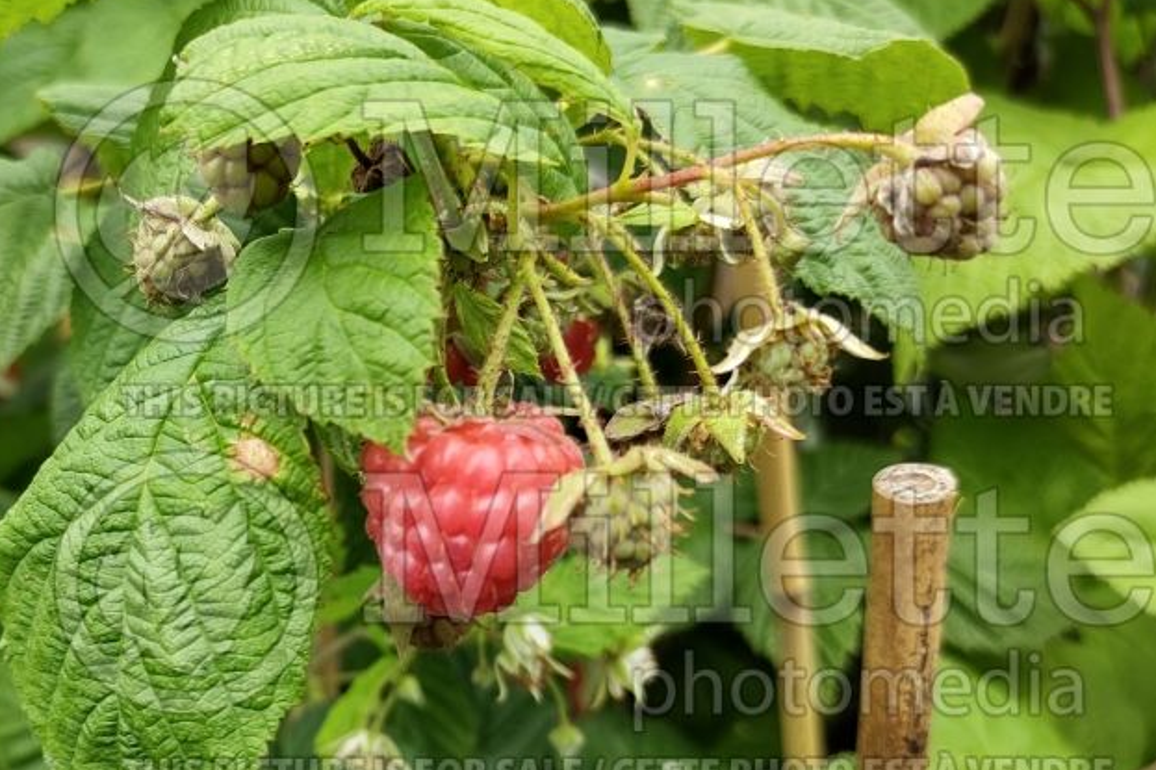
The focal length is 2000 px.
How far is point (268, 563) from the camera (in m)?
0.202
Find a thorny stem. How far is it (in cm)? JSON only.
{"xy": [707, 171], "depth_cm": 19.8}
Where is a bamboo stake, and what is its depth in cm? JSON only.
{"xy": [778, 516], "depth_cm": 30.0}
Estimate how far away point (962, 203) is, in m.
0.188
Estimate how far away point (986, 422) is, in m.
0.346
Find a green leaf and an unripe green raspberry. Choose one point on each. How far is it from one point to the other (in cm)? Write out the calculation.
Green leaf: pixel (160, 585), depth ≈ 20.2 cm
Unripe green raspberry: pixel (939, 186), depth ≈ 18.9 cm
Gap across the image ≈ 8.4 cm
Depth gap = 20.2 − 18.9 = 1.3 cm
Distance = √(gap across the image² + depth gap²) = √(8.4² + 1.3²) = 8.5 cm
